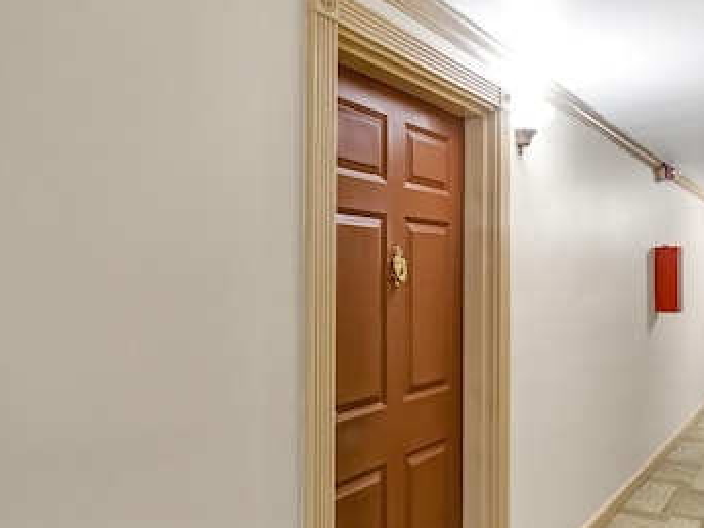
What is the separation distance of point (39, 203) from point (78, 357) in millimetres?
264

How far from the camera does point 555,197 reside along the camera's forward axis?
2978 millimetres

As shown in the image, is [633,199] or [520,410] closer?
[520,410]

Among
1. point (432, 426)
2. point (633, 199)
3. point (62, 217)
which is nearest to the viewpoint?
point (62, 217)

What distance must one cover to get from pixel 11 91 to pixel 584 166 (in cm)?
280

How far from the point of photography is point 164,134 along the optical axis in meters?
1.34

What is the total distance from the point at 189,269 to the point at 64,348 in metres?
0.29

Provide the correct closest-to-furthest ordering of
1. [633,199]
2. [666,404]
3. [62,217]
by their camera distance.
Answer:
[62,217] < [633,199] < [666,404]

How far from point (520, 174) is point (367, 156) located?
2.94 feet

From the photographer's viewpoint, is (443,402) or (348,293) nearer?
(348,293)

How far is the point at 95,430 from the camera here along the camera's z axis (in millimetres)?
1226

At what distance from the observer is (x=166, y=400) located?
1.34 m

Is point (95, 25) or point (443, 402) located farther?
point (443, 402)

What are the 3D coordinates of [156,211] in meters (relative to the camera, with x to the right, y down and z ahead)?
(-0.36, -0.10, 1.32)

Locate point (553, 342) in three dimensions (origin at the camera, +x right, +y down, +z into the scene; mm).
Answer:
(915, 356, 2974)

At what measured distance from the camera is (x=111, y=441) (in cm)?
125

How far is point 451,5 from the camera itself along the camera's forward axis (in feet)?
6.87

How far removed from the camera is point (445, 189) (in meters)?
2.36

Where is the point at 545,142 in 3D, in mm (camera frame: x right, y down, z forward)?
(843, -527, 2865)

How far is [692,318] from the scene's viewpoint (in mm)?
5884

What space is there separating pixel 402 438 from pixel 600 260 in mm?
1932

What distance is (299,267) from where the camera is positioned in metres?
1.62

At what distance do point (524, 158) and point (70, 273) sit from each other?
6.33ft
